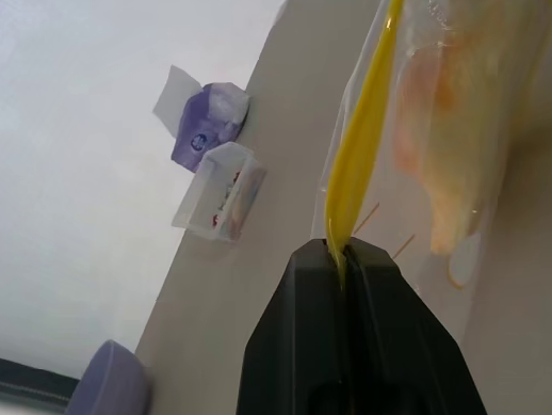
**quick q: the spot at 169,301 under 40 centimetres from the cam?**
Nope.

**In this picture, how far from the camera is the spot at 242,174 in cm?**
45.9 centimetres, roughly.

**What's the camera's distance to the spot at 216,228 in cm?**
The camera is 44.7 centimetres from the spot at 216,228.

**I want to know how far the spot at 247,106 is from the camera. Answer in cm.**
That's 64.4 centimetres.

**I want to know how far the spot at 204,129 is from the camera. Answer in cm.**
Maybe 62.9 centimetres.

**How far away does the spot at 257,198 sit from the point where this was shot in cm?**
Depth: 43.0 centimetres.

